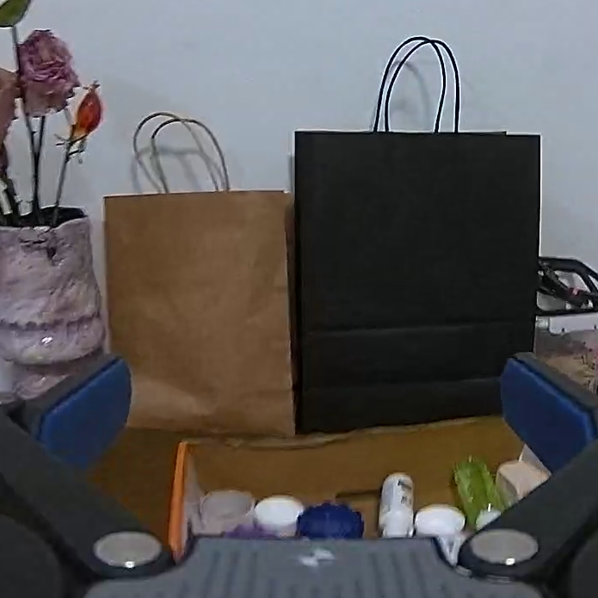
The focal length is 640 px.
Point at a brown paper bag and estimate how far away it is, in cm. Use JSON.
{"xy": [194, 264], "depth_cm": 67.8}
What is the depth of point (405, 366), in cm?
65.7
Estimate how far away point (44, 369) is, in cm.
62.4
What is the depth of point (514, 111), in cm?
74.9
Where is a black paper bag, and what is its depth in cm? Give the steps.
Location: (415, 229)
Endpoints: (296, 235), (538, 235)
Apparent span = 538 - 296 = 242 px
Physical span: about 25.4 cm
Distance from the camera = focal length * physical span / apparent span = 640 * 25.4 / 242 = 67.2 cm
